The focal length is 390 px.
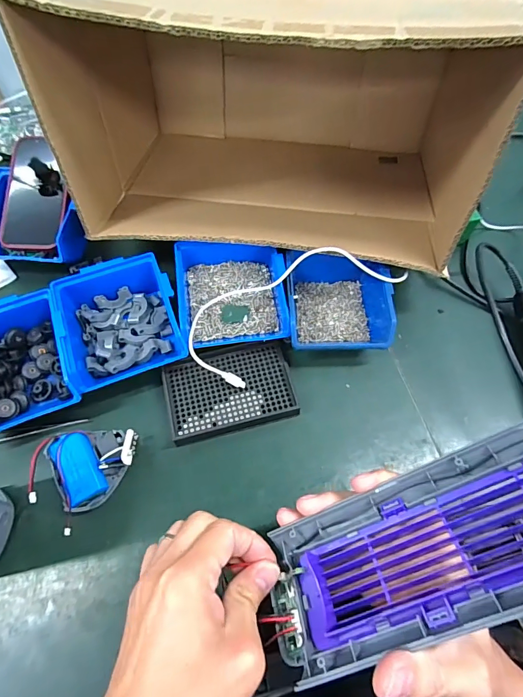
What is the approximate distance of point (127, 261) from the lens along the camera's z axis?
0.45 metres

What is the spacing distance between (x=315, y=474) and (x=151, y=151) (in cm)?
51.9

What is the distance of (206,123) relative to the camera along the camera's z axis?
24.11 inches

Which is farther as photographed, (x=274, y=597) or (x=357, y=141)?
(x=357, y=141)

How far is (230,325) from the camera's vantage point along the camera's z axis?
0.46 metres

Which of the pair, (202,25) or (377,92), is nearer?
(202,25)

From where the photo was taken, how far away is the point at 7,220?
1.592 ft

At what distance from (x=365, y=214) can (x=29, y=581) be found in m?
0.54

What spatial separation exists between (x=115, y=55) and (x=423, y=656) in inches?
24.80

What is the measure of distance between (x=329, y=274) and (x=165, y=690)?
42.8cm

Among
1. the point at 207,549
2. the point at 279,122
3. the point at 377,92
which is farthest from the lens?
the point at 279,122

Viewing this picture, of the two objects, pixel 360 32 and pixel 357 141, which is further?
pixel 357 141

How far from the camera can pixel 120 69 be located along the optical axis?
0.49 meters

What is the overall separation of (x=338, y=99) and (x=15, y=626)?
0.73 m

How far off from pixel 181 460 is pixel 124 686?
0.726ft

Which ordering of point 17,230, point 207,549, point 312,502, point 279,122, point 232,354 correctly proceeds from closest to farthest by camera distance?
point 207,549 < point 312,502 < point 232,354 < point 17,230 < point 279,122

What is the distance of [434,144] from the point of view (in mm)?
574

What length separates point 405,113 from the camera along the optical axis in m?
0.57

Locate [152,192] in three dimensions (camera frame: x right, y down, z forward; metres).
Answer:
(-0.149, -0.212, 0.535)

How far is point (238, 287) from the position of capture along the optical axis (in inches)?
18.75

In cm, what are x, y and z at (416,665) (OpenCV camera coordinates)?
(7.6, 15.5, 19.3)

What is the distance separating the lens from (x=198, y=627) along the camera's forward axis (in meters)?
0.21

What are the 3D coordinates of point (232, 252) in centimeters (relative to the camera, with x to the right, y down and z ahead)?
(-3.6, -11.8, 48.6)
